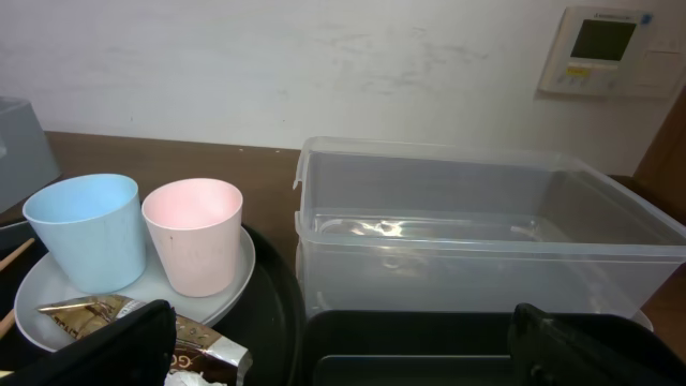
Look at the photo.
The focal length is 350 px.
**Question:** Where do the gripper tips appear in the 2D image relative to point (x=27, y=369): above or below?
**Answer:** Above.

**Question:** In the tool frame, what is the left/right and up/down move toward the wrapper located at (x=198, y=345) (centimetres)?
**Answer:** Left: 8.6 centimetres, down: 10.0 centimetres.

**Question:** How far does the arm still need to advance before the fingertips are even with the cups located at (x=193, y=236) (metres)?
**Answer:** Approximately 0.139 metres.

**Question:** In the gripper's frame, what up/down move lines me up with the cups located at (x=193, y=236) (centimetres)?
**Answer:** Down: 6.0 centimetres.

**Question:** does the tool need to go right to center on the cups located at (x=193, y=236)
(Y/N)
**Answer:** N.

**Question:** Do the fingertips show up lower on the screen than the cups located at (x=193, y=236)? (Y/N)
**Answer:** Y.

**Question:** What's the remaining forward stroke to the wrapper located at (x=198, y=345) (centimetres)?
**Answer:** Approximately 7.9 centimetres.

